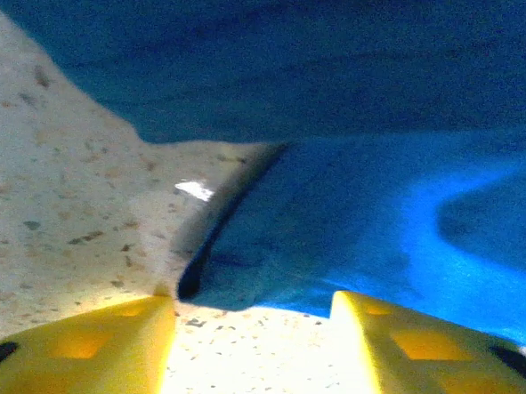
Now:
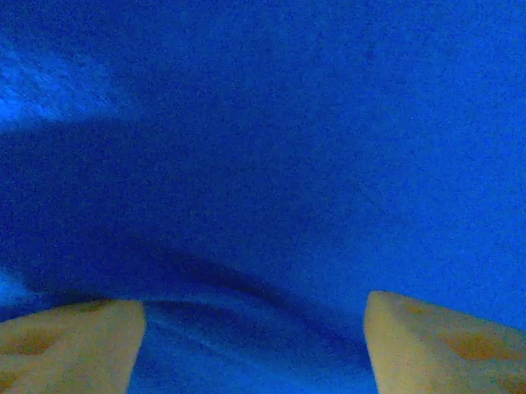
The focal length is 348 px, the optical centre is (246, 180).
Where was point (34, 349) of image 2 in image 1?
on the gripper
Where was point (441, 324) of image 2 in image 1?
on the gripper
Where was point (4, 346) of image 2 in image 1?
on the gripper
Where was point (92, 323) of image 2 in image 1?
on the gripper
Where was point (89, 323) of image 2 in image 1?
on the gripper
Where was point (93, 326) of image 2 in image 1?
on the gripper
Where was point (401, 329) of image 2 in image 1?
on the gripper
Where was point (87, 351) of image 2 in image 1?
on the gripper
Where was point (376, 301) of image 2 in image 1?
on the gripper
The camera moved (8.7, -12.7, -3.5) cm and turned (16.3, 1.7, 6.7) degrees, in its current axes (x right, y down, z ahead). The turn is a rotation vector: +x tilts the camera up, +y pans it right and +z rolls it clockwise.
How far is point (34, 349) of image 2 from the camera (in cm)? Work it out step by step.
Same point in image 1: it moves with the camera, so can't triangulate
Depth by eye ≈ 7.1 cm
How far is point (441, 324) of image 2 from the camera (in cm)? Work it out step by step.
Same point in image 1: it moves with the camera, so can't triangulate
Depth by eye ≈ 7.1 cm
